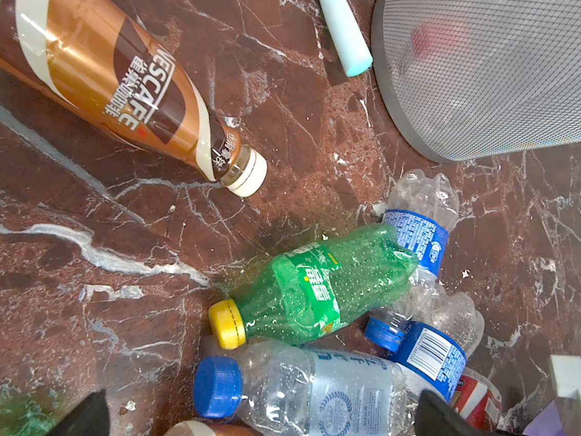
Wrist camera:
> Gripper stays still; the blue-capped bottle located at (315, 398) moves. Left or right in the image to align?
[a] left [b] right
[a]
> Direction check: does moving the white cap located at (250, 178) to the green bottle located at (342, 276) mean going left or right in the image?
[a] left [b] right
[b]
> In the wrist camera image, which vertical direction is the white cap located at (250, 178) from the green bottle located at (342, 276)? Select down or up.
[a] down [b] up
[b]
